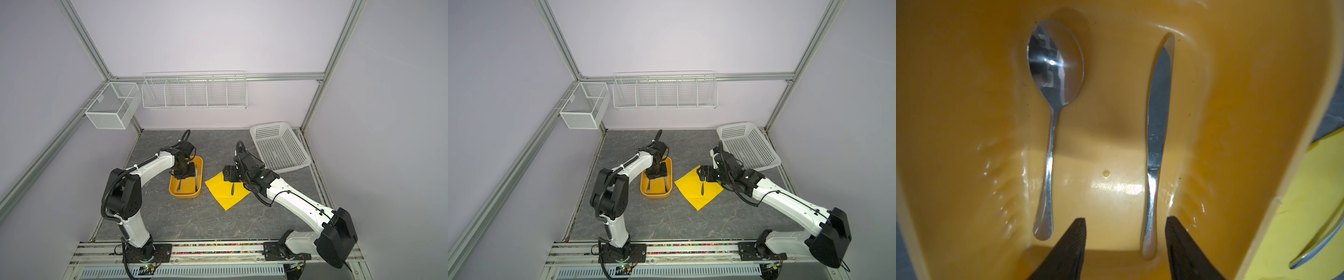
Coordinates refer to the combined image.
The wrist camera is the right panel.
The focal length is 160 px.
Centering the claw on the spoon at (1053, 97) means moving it 0.046 m to the left and 0.062 m up.
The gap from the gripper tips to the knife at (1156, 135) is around 0.068 m.
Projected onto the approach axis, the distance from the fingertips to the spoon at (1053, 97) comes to 0.048 m.
